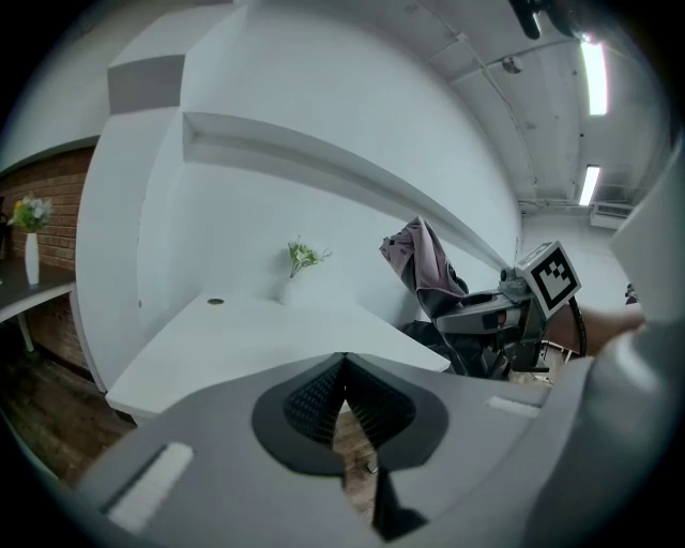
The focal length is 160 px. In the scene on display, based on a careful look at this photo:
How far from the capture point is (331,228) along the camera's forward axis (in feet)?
2.632

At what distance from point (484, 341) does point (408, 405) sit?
6.94 inches

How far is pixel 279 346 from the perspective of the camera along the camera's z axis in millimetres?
387

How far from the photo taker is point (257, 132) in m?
0.502

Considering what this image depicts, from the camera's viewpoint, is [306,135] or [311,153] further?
[311,153]

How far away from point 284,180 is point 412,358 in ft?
2.847

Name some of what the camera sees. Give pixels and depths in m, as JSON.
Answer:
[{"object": "umbrella", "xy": [423, 262], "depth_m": 0.179}]

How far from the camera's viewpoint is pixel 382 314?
105.3 centimetres

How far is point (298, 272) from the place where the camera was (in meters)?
0.762

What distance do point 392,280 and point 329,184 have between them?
70.2cm

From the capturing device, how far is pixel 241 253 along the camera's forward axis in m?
0.636

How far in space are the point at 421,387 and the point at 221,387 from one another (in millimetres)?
92

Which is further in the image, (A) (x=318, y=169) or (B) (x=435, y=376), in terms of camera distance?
(A) (x=318, y=169)

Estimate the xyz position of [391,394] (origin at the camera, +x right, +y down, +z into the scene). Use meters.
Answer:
(0.023, 0.057, 0.064)

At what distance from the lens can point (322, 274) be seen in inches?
32.33

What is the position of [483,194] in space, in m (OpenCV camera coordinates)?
(1.526, -0.857, 1.315)

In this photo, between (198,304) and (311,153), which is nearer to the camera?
(198,304)

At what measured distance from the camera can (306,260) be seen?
0.619m
